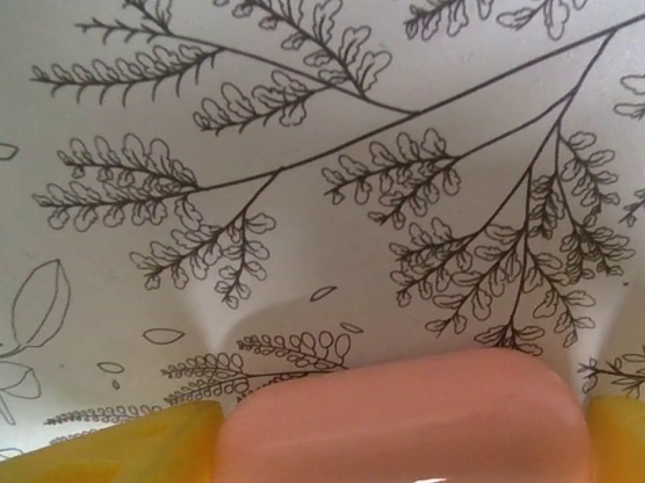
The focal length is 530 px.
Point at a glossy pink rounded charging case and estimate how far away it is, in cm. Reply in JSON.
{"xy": [405, 452], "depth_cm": 7.6}
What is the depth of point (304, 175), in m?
0.08
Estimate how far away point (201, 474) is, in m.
0.08
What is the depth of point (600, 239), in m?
0.08
